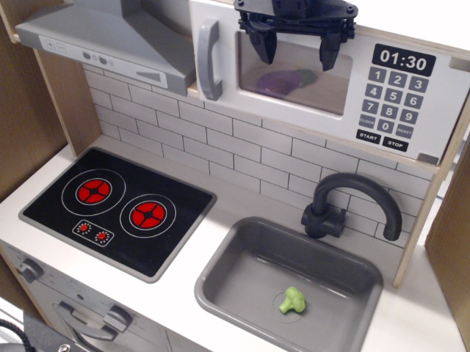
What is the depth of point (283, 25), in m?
0.39
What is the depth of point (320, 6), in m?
0.36
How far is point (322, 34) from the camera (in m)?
0.38
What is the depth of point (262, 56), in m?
0.42
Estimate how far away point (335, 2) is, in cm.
36.1
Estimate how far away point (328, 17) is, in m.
0.36
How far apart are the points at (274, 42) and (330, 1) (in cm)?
8.0
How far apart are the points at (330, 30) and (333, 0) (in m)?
0.02
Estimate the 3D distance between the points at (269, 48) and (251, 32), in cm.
3.3
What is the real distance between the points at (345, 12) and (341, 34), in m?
0.02
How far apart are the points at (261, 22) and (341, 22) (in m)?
0.07
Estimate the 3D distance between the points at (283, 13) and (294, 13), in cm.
0.9
